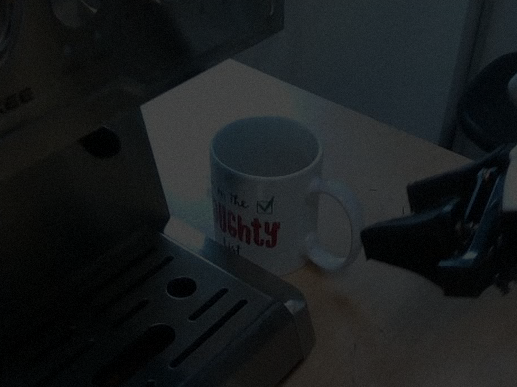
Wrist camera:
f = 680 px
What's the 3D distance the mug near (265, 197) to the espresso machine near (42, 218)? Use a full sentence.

The segment joining the mug near (265, 197) and the espresso machine near (42, 218) has a length of 14.5 cm.

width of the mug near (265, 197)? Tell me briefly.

The true width of the mug near (265, 197) is 10.1 cm.

